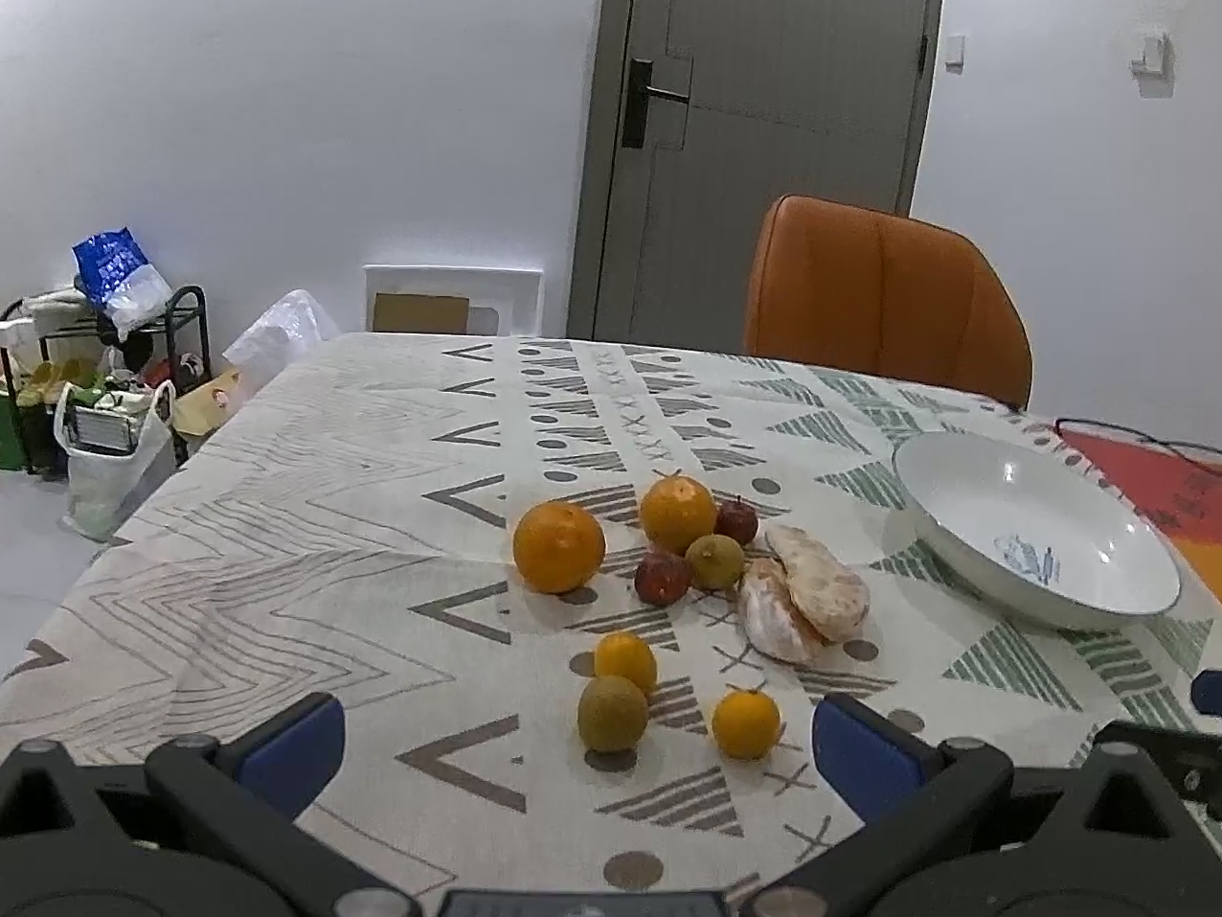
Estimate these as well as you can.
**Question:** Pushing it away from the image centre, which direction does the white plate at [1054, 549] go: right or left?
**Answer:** right

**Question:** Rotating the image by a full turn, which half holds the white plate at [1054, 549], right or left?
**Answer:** right

